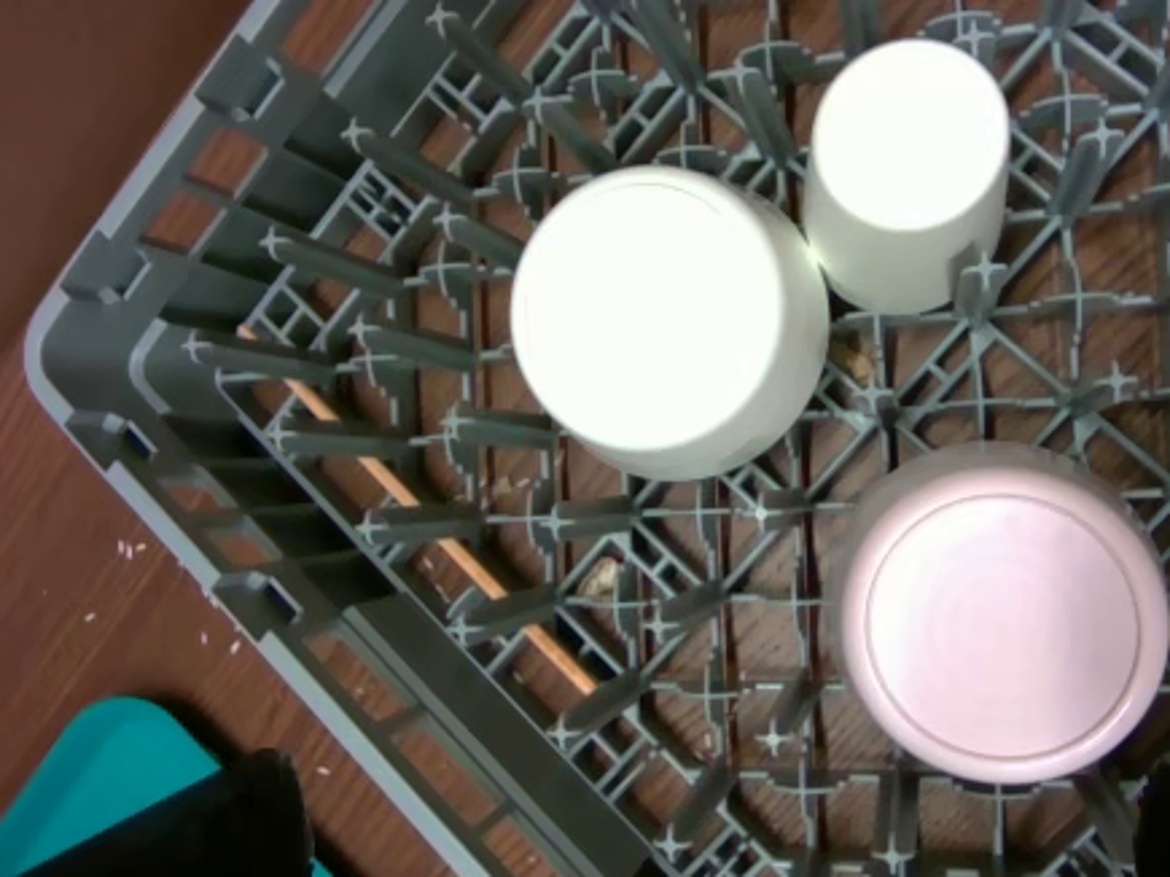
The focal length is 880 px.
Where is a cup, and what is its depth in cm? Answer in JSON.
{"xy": [668, 294], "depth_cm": 29.5}
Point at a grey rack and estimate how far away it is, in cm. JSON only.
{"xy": [706, 870], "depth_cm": 37.6}
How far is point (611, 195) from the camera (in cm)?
29.9
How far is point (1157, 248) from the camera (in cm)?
34.3
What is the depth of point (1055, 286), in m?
0.350
